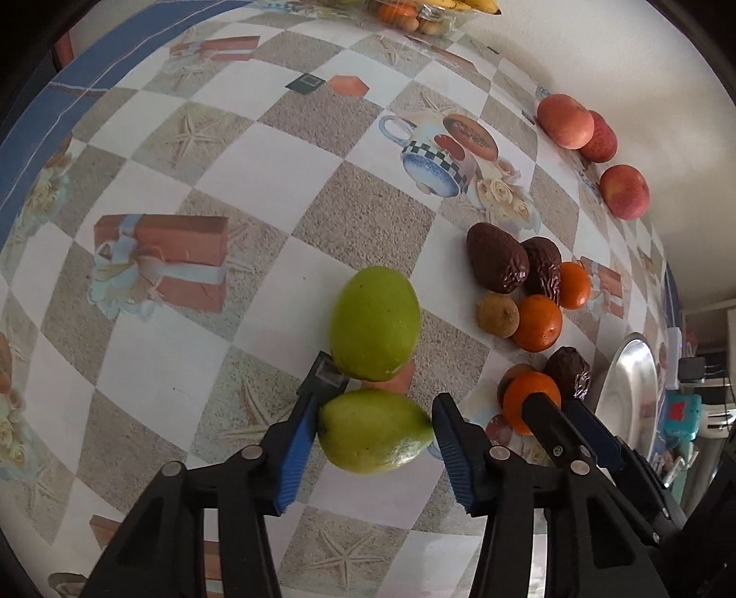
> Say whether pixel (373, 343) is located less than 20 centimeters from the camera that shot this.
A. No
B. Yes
B
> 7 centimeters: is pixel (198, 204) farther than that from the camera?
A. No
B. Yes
B
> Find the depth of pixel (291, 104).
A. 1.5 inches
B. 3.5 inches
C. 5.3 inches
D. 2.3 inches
C
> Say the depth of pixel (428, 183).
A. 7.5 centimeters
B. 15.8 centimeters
B
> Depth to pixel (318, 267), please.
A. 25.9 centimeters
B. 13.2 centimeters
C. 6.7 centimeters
B
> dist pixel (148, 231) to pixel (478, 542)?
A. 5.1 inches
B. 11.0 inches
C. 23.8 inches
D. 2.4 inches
B
